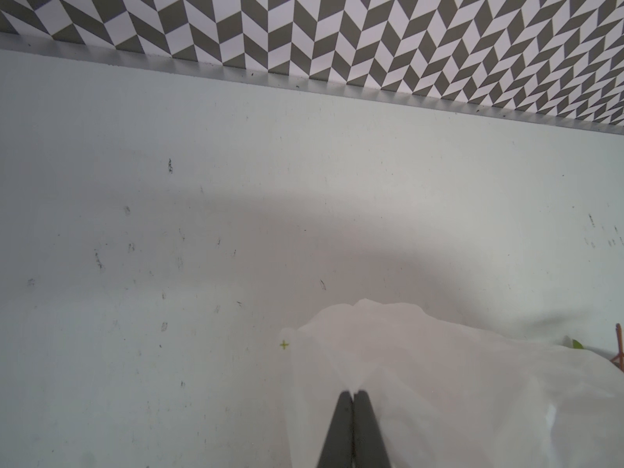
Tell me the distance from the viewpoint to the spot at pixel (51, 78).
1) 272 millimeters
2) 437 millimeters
1
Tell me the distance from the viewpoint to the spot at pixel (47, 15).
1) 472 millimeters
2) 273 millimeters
2
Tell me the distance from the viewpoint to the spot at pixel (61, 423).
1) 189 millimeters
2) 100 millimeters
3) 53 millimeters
1
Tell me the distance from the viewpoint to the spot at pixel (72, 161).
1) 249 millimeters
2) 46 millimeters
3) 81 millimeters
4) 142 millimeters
1
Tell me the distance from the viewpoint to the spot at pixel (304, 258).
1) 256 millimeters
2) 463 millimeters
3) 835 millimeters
1
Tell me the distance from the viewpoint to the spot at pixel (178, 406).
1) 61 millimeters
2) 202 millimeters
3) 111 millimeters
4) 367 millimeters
2
